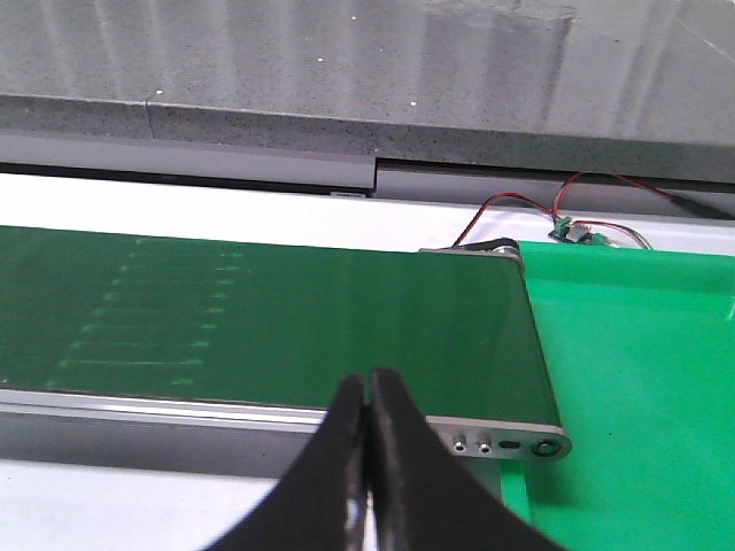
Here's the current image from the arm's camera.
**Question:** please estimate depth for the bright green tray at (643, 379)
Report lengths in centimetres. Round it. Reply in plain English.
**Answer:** 41 cm from the camera.

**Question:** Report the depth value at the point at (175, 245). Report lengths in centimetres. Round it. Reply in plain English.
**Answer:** Close to 41 cm.

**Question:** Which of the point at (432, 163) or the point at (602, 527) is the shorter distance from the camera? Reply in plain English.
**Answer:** the point at (602, 527)

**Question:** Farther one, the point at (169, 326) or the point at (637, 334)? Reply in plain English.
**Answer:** It's the point at (637, 334).

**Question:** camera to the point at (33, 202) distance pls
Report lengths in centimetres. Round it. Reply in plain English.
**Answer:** It's roughly 55 cm from the lens.

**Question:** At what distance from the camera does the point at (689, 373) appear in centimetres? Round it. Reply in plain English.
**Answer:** Roughly 41 cm from the viewpoint.

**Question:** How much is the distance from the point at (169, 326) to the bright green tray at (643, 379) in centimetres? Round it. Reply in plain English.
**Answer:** Around 33 cm.

